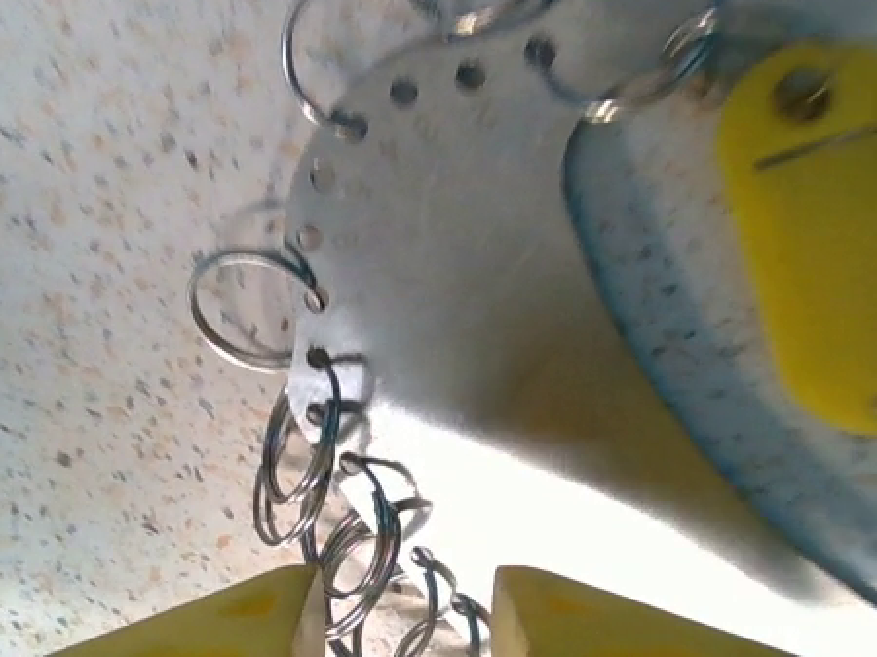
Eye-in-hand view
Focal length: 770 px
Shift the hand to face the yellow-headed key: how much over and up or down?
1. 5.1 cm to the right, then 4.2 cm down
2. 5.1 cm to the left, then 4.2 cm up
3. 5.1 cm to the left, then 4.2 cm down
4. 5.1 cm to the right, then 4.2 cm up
4.
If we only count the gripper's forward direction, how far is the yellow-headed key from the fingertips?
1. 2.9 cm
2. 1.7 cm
2.
